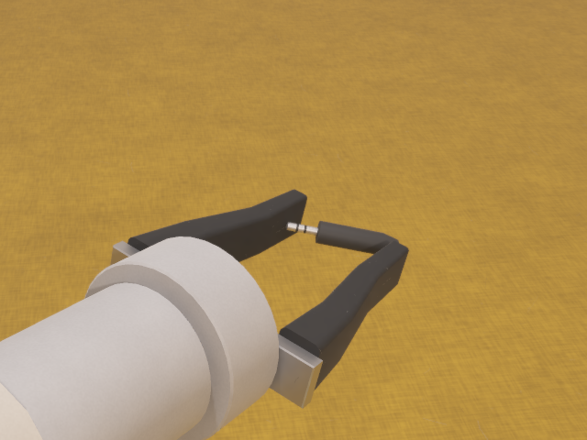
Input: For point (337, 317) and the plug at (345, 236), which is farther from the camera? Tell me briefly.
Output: Depth comparison of point (337, 317) and the plug at (345, 236): the farther is the plug at (345, 236).
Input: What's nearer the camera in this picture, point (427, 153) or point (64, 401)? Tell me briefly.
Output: Between point (427, 153) and point (64, 401), the lens is nearest to point (64, 401).
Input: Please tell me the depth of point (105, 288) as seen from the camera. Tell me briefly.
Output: From where the picture was taken, point (105, 288) is about 11.7 inches away.
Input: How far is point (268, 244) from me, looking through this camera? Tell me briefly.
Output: In this image, the depth of point (268, 244) is roughly 15.4 inches.
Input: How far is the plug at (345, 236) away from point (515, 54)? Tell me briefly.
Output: The distance of the plug at (345, 236) from point (515, 54) is about 40.4 inches.
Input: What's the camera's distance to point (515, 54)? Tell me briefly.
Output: The range from the camera to point (515, 54) is 52.9 inches.
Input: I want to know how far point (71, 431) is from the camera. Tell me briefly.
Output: From the viewpoint of this photo, point (71, 431) is 9.5 inches away.
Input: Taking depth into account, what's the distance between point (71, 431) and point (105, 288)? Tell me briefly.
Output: Straight-line distance, point (71, 431) to point (105, 288): 2.6 inches.
